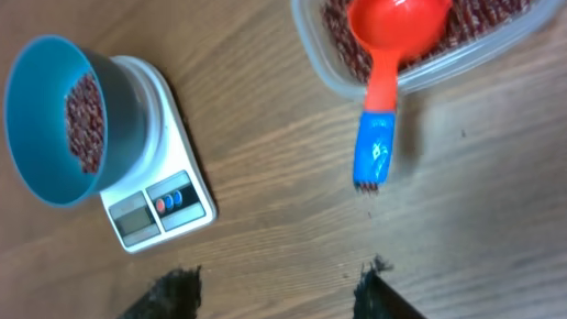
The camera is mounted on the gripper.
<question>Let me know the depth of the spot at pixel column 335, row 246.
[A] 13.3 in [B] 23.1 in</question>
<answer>[A]</answer>
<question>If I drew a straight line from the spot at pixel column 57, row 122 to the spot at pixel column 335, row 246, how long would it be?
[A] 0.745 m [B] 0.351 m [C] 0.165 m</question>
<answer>[B]</answer>
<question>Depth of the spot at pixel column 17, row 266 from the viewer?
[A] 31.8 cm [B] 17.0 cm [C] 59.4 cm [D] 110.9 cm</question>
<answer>[C]</answer>
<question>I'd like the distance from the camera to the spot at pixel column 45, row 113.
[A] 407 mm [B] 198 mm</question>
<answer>[A]</answer>
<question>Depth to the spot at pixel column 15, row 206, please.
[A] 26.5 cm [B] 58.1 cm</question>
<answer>[B]</answer>
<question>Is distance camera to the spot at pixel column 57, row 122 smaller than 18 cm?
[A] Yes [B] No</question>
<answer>[B]</answer>
